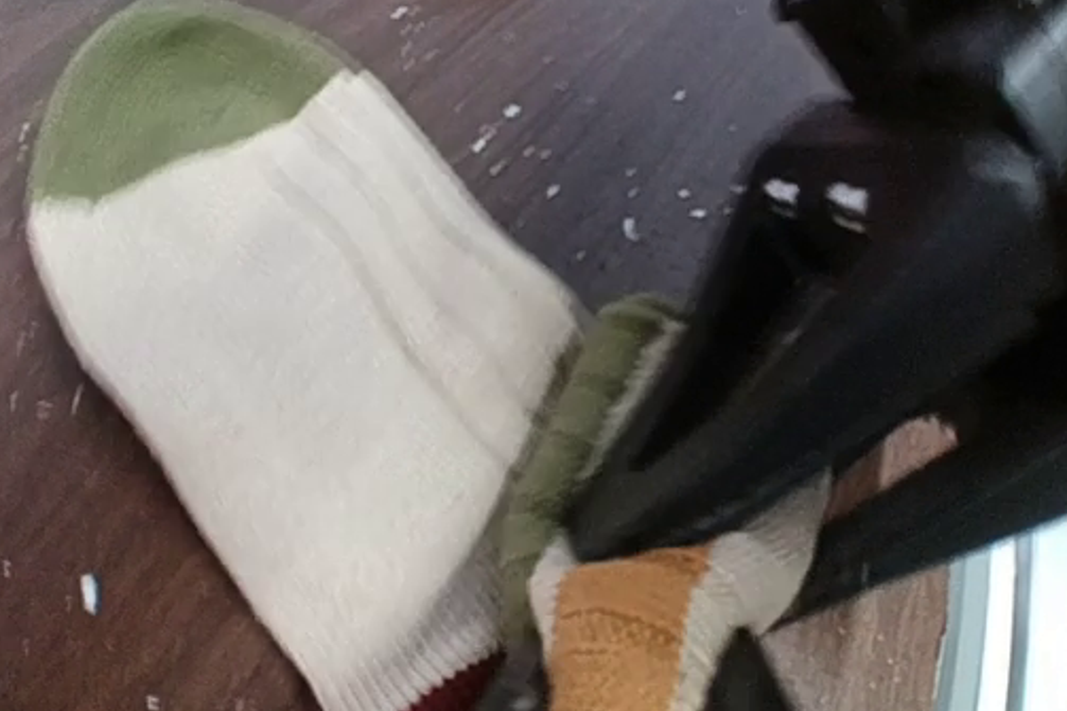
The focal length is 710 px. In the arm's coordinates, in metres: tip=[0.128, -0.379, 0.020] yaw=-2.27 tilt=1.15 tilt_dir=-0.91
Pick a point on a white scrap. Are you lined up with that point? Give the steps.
White scrap: pixel (85, 582)
Spot straight below the gripper: (636, 660)
Gap right in the picture ≈ -0.084 m
Gap up in the picture ≈ -0.001 m
Picture right, in the arm's axes = (cos(yaw), sin(yaw)) = (cos(-2.27), sin(-2.27)) = (-0.644, -0.765)
Picture up, in the arm's axes = (-sin(yaw), cos(yaw)) = (0.765, -0.644)
Move = gap right × picture right + gap up × picture up = -0.084 × (-0.644, -0.765) + (-0.001) × (0.765, -0.644) = (0.053, 0.065) m
Target = tip + move = (0.128, -0.379) + (0.053, 0.065) = (0.181, -0.314) m
Distance to move = √(0.053² + 0.065²) = 0.084 m
Lined up (within 0.02 m)? 0.084 ≥ 0.02, so no
